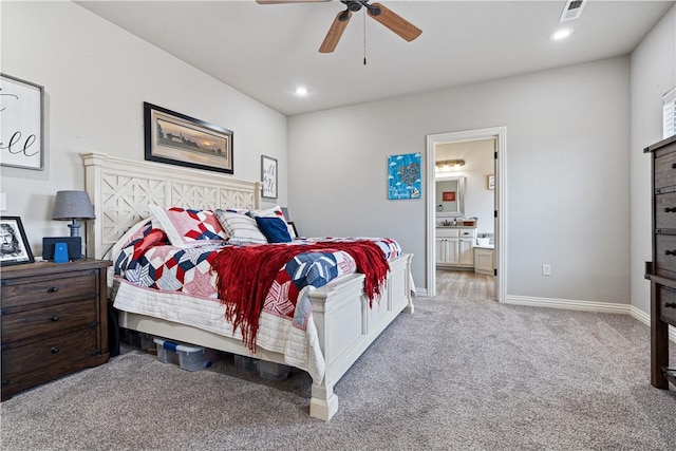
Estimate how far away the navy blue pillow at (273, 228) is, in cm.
295.5
